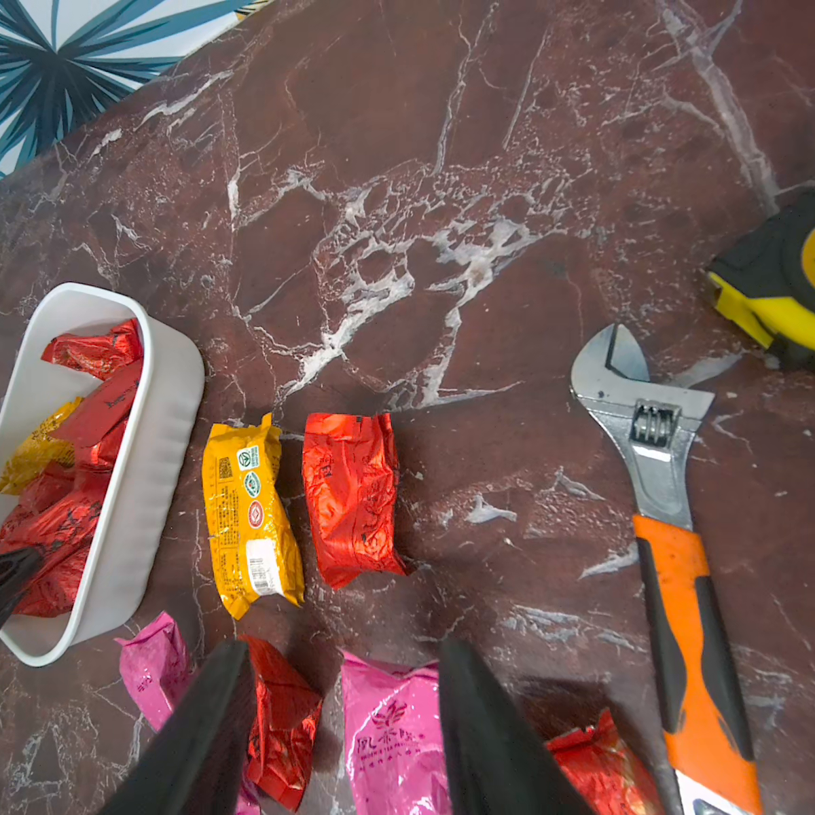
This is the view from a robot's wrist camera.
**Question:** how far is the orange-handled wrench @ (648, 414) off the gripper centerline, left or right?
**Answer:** Right by 5.4 in

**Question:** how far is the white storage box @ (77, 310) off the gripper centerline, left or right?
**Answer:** Left by 8.6 in

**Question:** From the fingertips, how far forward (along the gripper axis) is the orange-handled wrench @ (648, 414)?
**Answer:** 4.8 in

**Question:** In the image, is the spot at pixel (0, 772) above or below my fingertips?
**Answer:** Below

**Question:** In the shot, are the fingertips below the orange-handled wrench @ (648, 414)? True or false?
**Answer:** True

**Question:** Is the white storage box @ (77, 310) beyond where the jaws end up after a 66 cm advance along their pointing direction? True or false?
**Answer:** False

